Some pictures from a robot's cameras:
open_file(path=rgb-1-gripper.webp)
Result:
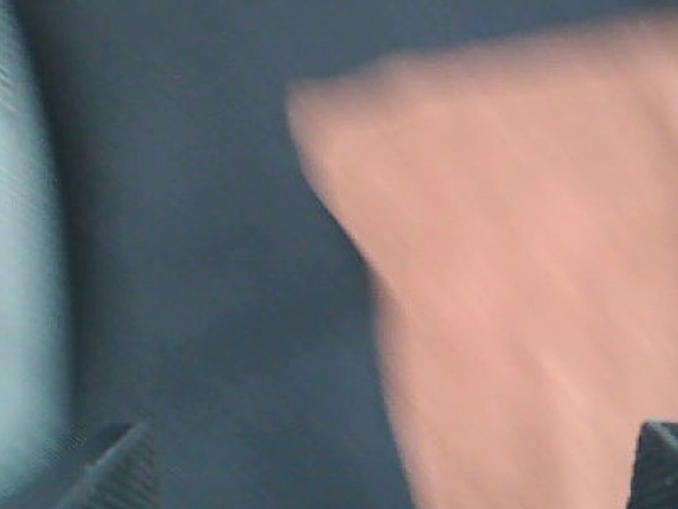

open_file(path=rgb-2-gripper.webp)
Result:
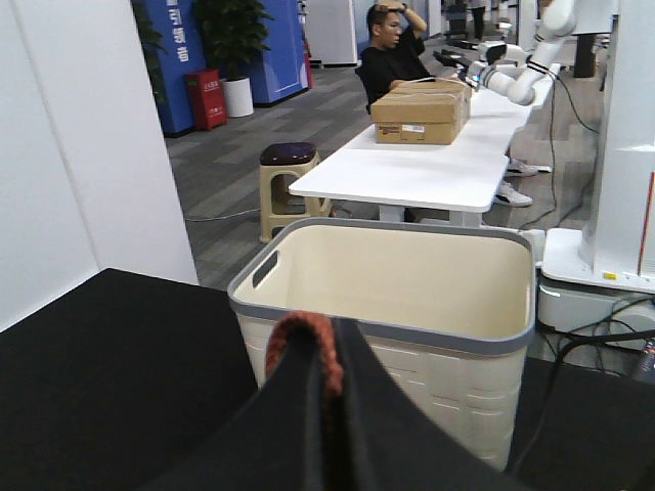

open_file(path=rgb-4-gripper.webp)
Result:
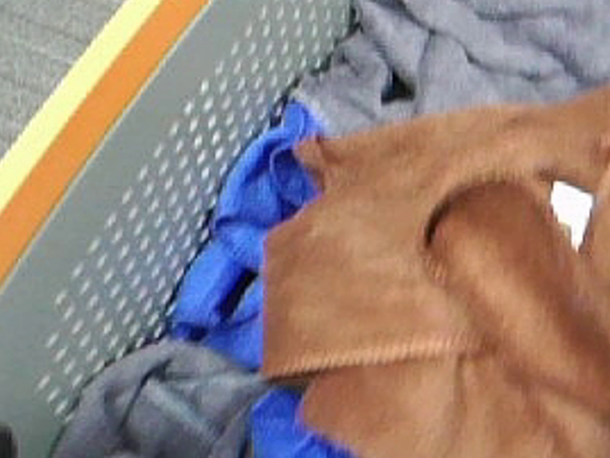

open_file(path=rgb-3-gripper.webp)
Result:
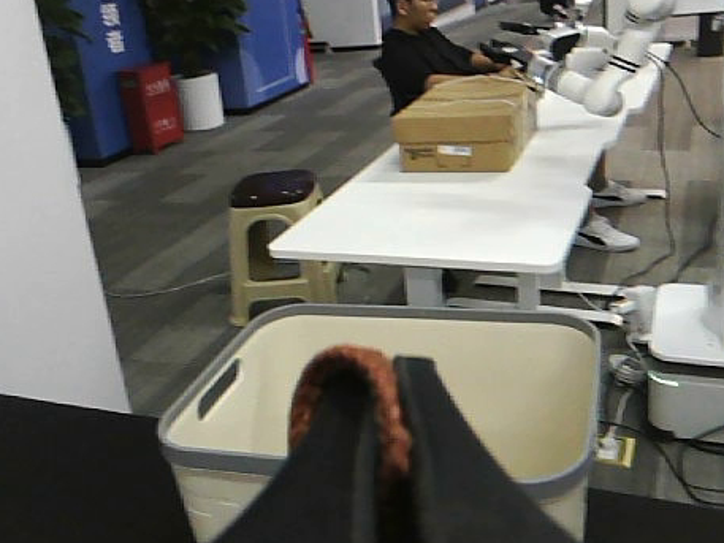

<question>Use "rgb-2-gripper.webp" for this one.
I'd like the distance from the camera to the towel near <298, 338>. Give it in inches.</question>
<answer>4.1 inches</answer>
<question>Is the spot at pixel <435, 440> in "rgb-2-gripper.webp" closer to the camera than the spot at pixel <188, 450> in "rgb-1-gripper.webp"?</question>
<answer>yes</answer>
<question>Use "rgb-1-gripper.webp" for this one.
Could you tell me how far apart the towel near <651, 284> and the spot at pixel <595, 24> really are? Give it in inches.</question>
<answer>8.0 inches</answer>
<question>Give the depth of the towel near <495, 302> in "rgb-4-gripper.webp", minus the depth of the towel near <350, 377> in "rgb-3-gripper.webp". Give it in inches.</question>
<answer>10.5 inches</answer>
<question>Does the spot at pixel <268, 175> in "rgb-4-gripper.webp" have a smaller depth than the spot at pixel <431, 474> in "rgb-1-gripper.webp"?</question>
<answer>no</answer>
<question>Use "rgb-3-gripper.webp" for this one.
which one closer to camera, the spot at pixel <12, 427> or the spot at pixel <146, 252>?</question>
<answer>the spot at pixel <12, 427></answer>
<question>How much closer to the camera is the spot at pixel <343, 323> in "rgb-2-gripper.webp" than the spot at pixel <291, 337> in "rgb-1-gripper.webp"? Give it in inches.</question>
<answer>13.1 inches</answer>
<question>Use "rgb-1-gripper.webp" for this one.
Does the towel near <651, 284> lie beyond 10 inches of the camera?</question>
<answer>yes</answer>
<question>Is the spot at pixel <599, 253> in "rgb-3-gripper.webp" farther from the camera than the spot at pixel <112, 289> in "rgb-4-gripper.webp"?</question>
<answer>yes</answer>
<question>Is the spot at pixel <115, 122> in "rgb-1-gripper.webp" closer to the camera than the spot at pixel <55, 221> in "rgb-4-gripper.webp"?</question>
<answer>no</answer>
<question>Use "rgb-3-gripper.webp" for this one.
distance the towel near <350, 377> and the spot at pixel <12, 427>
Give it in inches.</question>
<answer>44.7 inches</answer>
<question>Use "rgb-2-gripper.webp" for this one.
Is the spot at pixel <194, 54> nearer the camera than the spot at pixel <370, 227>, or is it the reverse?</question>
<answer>the spot at pixel <370, 227></answer>
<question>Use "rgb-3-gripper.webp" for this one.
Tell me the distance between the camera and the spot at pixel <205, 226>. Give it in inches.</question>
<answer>164.9 inches</answer>
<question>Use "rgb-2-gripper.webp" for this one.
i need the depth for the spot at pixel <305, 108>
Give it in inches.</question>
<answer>246.7 inches</answer>
